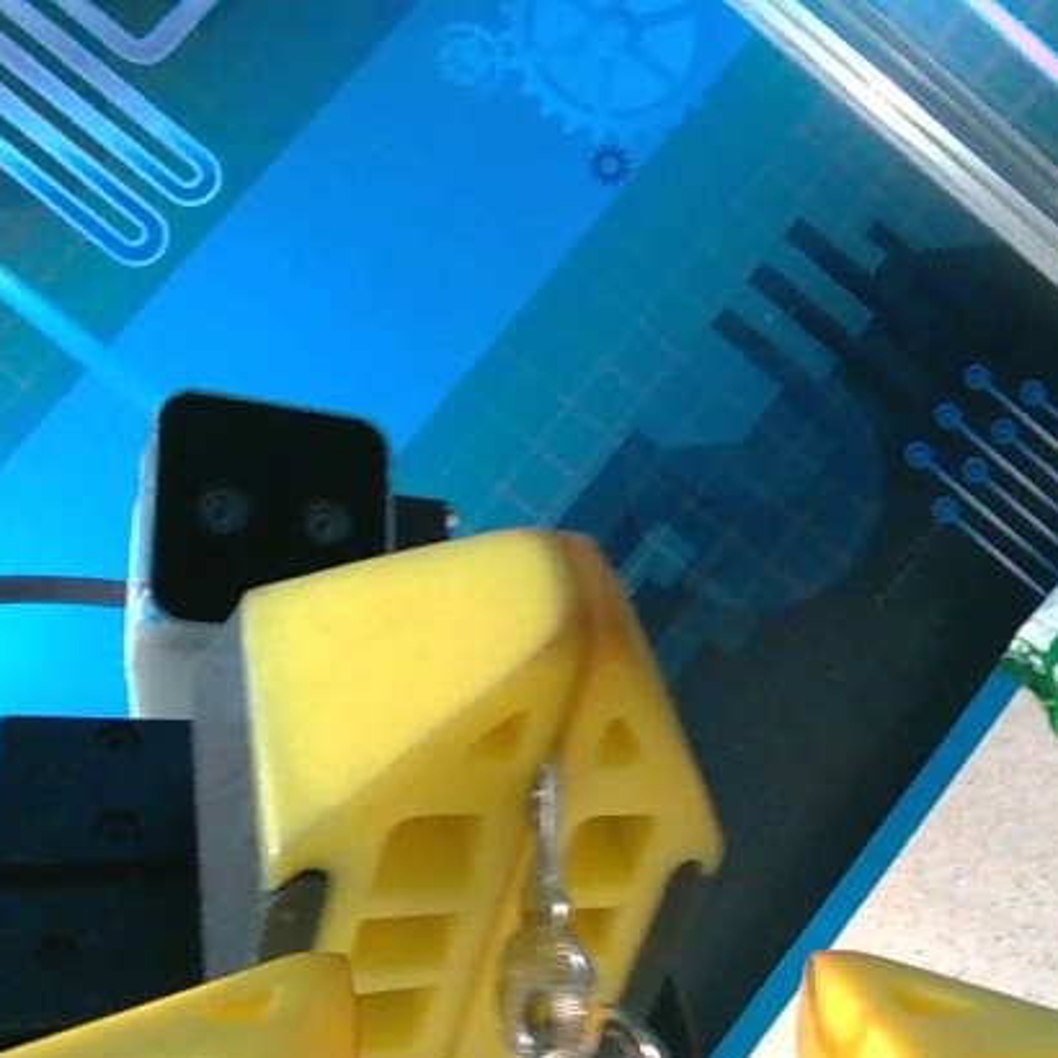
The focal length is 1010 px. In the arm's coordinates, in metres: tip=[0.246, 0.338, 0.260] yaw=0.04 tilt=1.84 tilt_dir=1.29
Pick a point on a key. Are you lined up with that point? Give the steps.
Key: pixel (553, 943)
Going straight down, the gripper lands at: (576, 1004)
Error right in the image ~ 0.000 m
Error up in the image ~ 0.011 m
Image right, in the arm's axes = (cos(yaw), sin(yaw)) = (cos(0.04), sin(0.04)) = (0.999, 0.040)
Image up, in the arm's axes = (-sin(yaw), cos(yaw)) = (-0.040, 0.999)
Move = error right * image right + error up * image up = 0.000 * (0.999, 0.040) + 0.011 * (-0.040, 0.999) = (0.000, 0.011) m
Target = tip + move = (0.246, 0.338) + (0.000, 0.011) = (0.246, 0.349) m
Length of the move = sqrt(0.000**2 + 0.011**2) = 0.011 m
Lined up (within 0.02 m)? 0.011 < 0.02, so yes
